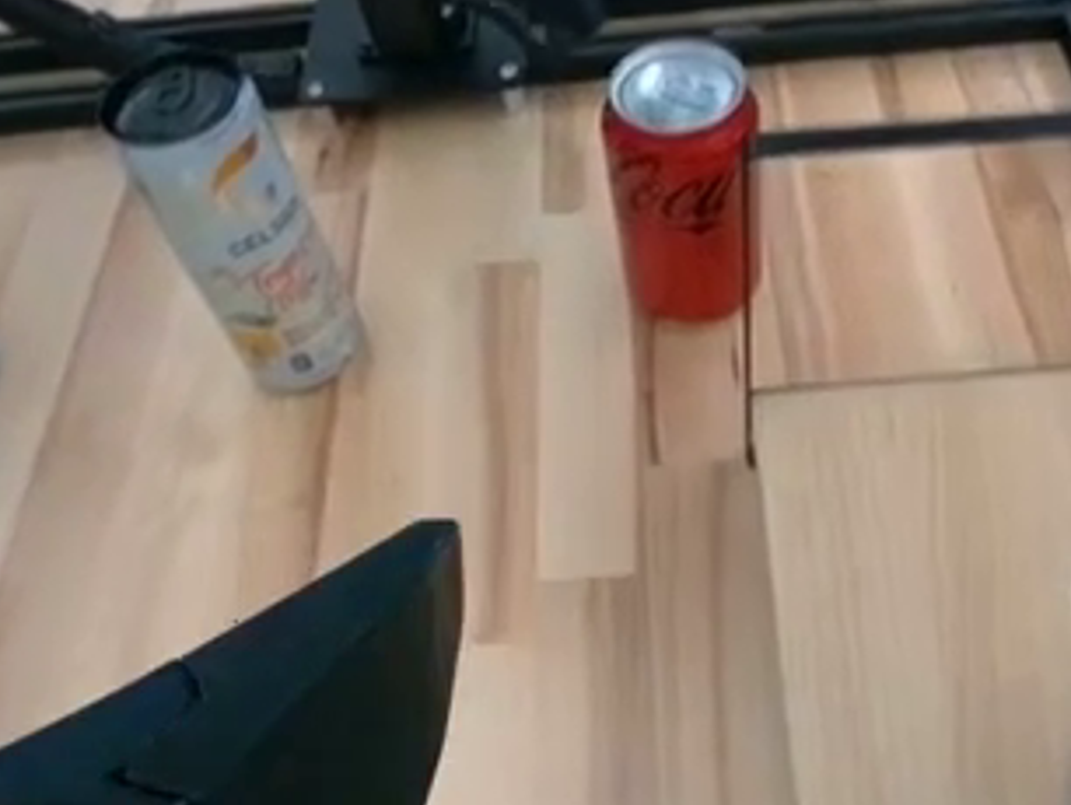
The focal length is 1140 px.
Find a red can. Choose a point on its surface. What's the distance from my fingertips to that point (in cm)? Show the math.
Where the fingertips would meet: at (789, 554), depth ≈ 10.9 cm
Red can: at (680, 99), depth ≈ 45.6 cm
Forward = object depth - fingertip depth = 45.6 - 10.9 = 34.7 cm
Right of the fingertips ≈ -1.0 cm
Down from the fingertips ≈ -12.3 cm
Straight-line distance = √(forward² + right² + down²) = √(34.7² + (-1.0)² + (-12.3)²) = 36.8 cm
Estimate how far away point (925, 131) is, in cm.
35.5
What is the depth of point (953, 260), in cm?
56.0
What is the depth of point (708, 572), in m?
0.468
